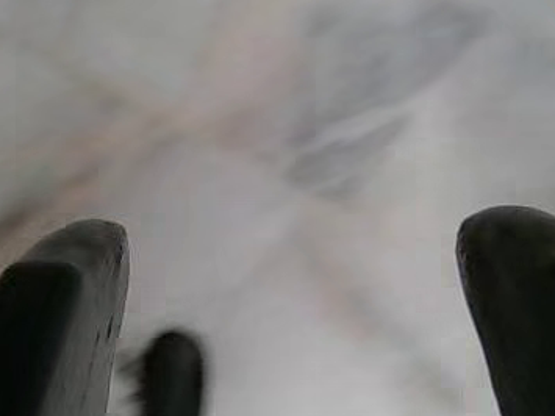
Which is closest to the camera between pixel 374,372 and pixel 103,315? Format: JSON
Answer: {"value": "pixel 103,315"}
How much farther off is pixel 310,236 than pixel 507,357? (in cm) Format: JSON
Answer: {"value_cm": 55.3}
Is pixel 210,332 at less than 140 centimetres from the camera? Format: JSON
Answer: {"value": true}
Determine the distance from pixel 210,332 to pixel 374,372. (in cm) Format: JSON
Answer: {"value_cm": 16.9}
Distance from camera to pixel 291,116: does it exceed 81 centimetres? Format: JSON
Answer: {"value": false}
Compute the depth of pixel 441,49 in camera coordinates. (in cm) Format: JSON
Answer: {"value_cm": 65.4}
